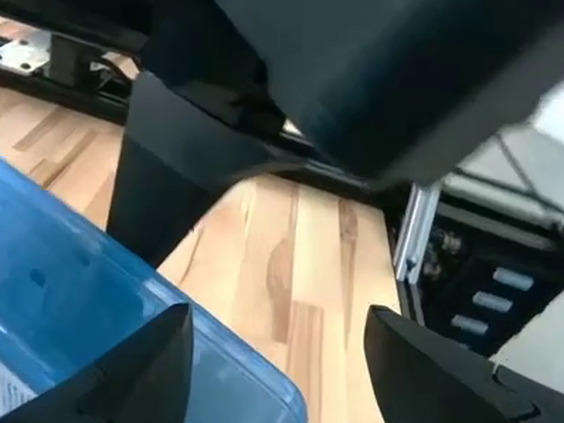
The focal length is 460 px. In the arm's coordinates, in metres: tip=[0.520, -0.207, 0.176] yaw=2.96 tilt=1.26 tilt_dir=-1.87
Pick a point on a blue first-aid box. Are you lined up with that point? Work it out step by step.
Blue first-aid box: at (46, 293)
Where the gripper would land if lowered straight down: (252, 370)
Error right in the picture ≈ -0.057 m
Error up in the picture ≈ 0.018 m
Picture right, in the arm's axes = (cos(yaw), sin(yaw)) = (cos(2.96), sin(2.96)) = (-0.984, 0.181)
Picture up, in the arm's axes = (-sin(yaw), cos(yaw)) = (-0.181, -0.984)
Move = error right * picture right + error up * picture up = -0.057 * (-0.984, 0.181) + 0.018 * (-0.181, -0.984) = (0.053, -0.028) m
Goal = tip + move = (0.520, -0.207) + (0.053, -0.028) = (0.573, -0.235) m
Length of the move = sqrt(0.053^2 + (-0.028)^2) = 0.060 m
Lined up (within 0.02 m)? 0.060 >= 0.02, so no
